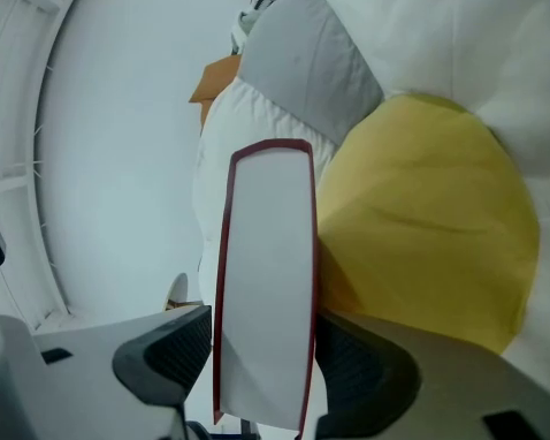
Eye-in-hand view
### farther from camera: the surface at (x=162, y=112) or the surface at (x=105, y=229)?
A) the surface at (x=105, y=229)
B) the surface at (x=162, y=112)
A

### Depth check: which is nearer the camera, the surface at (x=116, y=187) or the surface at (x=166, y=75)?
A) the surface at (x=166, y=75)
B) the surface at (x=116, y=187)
A

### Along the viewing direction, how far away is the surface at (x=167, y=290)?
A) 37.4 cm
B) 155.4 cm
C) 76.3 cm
B

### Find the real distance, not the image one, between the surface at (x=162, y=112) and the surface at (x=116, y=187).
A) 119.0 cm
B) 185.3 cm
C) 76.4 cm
C

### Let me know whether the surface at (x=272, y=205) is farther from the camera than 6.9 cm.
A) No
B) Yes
B

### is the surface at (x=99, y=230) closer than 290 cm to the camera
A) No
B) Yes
B

